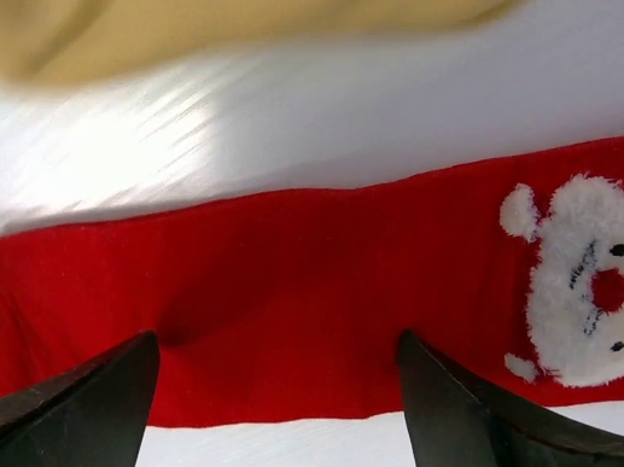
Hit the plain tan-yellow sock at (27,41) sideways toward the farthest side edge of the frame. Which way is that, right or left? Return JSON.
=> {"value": "right"}
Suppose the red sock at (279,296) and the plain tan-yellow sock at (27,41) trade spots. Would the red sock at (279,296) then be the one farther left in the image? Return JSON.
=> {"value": "yes"}
